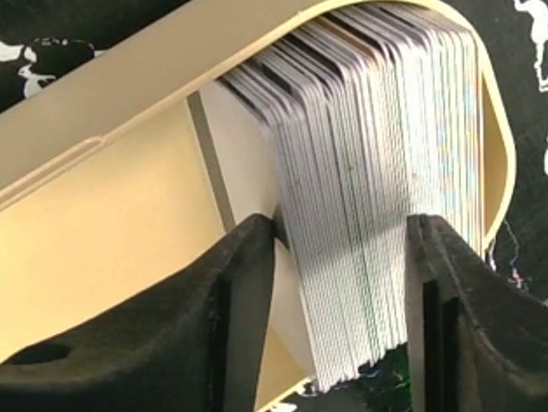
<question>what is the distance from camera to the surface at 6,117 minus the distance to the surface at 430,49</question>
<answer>2.7 centimeters</answer>
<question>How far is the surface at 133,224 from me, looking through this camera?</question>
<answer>19.9 centimeters</answer>
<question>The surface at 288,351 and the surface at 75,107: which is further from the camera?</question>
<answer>the surface at 288,351</answer>
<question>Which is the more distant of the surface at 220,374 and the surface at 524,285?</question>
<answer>the surface at 524,285</answer>
